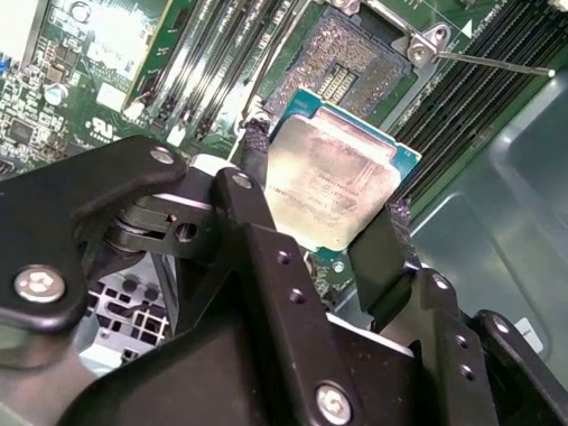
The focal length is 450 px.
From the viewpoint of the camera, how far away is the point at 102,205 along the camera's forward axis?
83 mm

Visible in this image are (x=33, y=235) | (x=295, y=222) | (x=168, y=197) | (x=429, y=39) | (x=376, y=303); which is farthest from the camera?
(x=429, y=39)

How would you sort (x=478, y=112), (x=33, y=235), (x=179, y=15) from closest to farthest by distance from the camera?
(x=33, y=235), (x=179, y=15), (x=478, y=112)

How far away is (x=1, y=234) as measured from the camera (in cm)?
6.5

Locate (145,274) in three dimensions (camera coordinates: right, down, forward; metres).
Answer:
(-0.100, 0.044, 0.320)

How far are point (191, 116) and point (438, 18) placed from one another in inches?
5.10

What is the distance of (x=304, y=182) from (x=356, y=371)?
74 mm

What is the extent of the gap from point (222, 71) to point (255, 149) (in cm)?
10.5

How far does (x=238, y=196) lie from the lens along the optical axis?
10.4cm

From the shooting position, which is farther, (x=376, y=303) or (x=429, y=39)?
(x=429, y=39)

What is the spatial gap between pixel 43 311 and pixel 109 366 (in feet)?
0.63

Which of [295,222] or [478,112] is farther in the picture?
[478,112]

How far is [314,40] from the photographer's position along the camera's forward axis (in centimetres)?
21.3

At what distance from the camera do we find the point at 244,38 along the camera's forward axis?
0.697ft

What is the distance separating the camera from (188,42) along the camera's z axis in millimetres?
211

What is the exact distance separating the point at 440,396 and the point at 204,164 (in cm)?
8.0

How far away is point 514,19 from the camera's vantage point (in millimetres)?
208

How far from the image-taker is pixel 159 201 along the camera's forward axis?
98 mm

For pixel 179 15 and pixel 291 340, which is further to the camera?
pixel 179 15

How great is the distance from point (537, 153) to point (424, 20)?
0.277 feet

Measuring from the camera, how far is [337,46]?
21.4cm

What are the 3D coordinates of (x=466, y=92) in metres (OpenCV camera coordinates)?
(0.093, -0.061, 0.226)

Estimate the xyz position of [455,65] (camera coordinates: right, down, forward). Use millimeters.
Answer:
(85, -73, 221)
